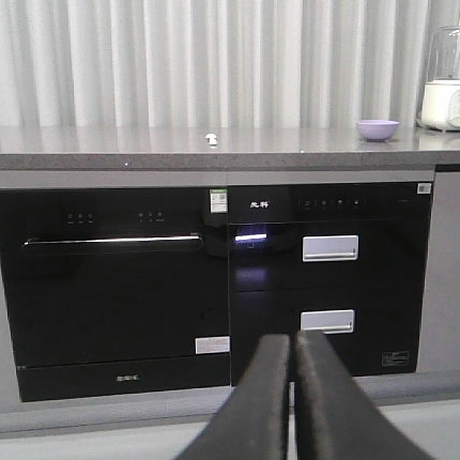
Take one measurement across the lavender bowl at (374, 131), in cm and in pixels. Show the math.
Real size ~ 11.5 cm
Endpoints: (357, 131), (396, 131)
Size in the image = 396 - 357 = 39 px
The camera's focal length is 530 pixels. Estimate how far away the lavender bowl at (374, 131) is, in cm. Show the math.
Depth = focal length * real size / size in the image = 530 * 11.5 / 39 = 156.3 cm
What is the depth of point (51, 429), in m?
1.55
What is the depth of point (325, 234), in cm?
148.9
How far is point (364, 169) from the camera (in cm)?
144.6
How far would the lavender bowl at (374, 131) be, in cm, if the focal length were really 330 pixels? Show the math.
Depth = focal length * real size / size in the image = 330 * 11.5 / 39 = 97.3 cm
